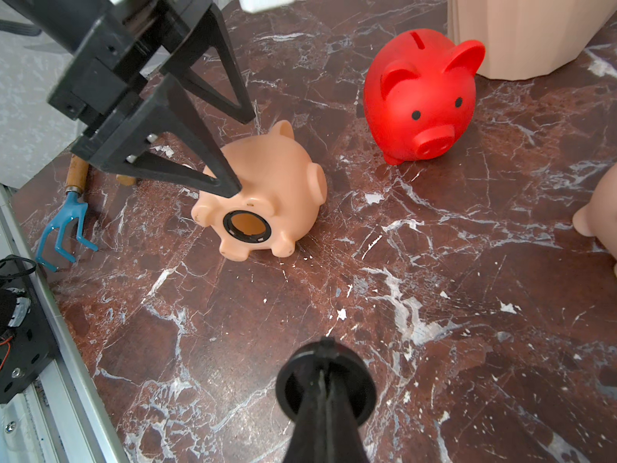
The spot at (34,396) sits 12.1 in from the camera.
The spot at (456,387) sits 7.9 in from the camera.
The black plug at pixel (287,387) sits 3.7 in from the camera.
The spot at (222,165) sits 6.8 in from the camera.
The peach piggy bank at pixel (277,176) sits 8.9 in from the camera.
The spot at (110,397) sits 11.1 in from the camera.
